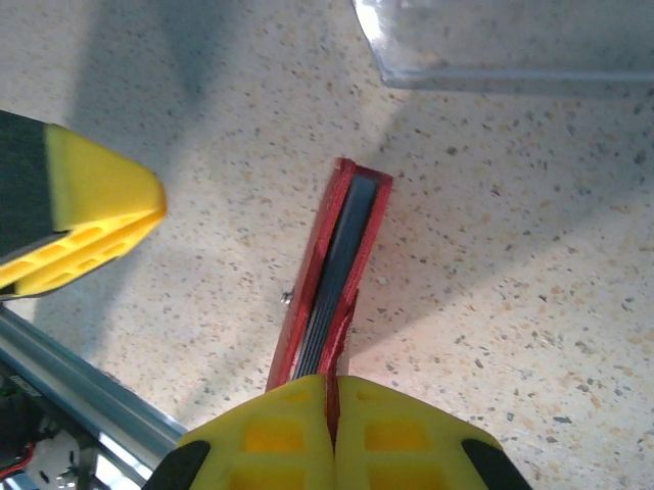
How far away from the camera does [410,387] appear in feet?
0.58

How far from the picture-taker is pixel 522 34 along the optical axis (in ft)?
0.48

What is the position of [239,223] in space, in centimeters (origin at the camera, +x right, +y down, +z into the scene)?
(-4.9, -1.4, 22.1)

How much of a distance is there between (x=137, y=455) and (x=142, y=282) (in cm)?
12.5

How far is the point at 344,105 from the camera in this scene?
0.612 ft

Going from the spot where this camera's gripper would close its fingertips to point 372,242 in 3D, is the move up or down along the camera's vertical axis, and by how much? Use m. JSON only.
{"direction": "up", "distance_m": 0.037}

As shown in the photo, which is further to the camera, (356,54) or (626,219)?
(356,54)

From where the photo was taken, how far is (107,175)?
135 mm

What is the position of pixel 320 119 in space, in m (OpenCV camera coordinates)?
(-0.004, -0.063, 0.193)

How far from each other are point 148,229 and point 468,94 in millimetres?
140

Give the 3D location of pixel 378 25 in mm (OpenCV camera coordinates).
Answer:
(22, -99, 176)

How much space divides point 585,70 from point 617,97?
14mm

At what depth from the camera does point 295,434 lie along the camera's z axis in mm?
70

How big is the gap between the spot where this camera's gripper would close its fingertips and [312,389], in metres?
0.01

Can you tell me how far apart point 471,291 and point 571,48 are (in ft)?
0.31

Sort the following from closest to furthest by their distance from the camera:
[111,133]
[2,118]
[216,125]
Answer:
[2,118] < [216,125] < [111,133]

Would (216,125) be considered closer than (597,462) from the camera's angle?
No

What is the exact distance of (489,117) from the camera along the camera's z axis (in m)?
0.15

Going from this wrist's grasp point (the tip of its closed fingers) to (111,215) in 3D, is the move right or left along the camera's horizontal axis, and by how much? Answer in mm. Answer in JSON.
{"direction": "left", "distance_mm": 74}

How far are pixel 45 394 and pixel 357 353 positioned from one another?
30.7 cm

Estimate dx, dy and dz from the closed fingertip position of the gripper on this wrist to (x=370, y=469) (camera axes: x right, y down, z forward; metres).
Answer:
(0.005, -0.003, -0.037)

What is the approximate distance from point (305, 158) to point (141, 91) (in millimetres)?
140

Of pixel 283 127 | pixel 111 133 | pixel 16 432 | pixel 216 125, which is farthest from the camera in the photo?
pixel 16 432

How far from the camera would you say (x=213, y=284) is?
0.23 m

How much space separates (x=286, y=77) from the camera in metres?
0.20

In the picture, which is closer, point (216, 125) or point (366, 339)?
point (366, 339)

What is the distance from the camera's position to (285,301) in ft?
0.68
